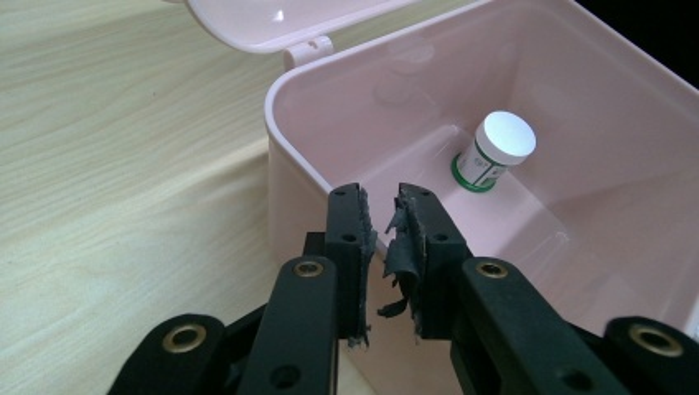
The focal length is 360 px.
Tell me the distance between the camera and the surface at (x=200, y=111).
27cm

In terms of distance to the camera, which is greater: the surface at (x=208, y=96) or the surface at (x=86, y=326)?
the surface at (x=208, y=96)

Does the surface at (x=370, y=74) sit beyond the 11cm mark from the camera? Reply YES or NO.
YES

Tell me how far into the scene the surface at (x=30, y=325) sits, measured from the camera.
18cm

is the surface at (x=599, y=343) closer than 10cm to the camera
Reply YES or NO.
YES

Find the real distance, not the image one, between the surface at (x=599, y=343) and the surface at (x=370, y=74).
15cm

